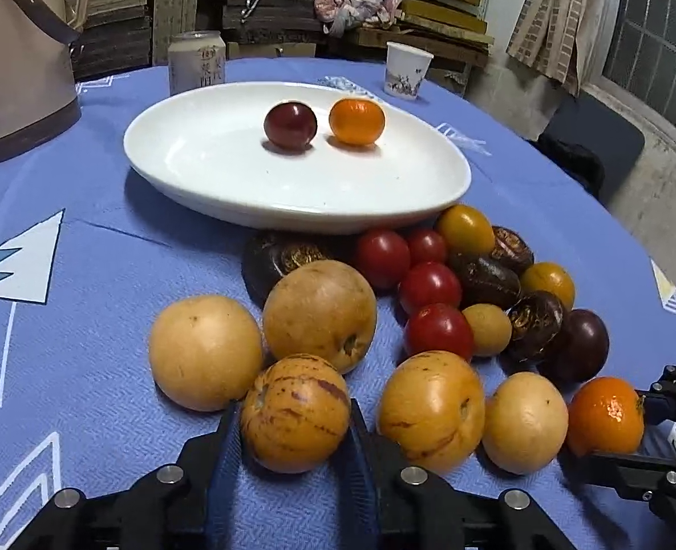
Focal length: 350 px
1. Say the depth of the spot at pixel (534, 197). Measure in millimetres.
~329mm.
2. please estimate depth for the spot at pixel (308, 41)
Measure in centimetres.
~119.6cm.
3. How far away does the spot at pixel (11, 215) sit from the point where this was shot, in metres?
~0.179m.
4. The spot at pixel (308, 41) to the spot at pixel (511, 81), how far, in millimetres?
~969mm.
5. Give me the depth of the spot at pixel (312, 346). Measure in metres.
~0.115m.
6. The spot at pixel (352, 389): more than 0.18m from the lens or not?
No.
